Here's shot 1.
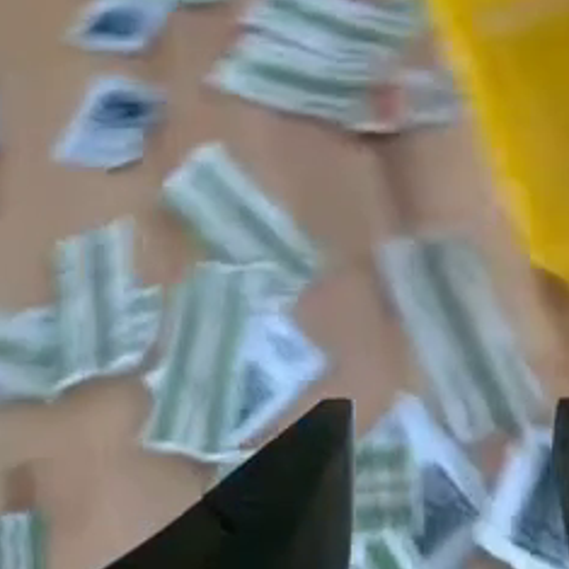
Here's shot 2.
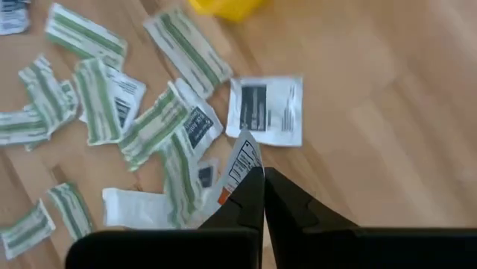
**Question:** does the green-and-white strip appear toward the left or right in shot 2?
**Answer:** Left

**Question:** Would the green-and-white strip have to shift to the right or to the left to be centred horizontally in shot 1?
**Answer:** Left

